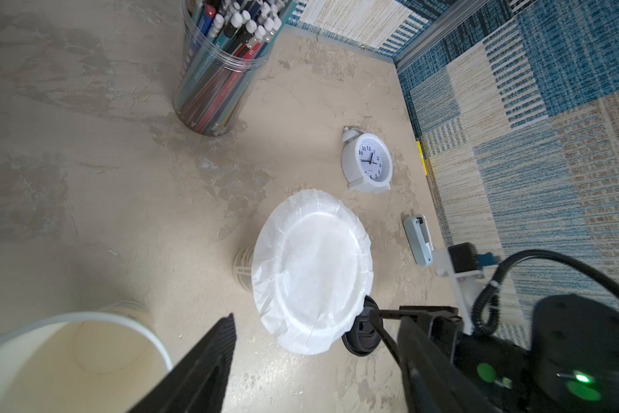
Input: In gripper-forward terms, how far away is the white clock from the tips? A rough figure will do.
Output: 39 cm.
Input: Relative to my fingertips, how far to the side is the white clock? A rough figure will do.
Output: Right 10 cm.
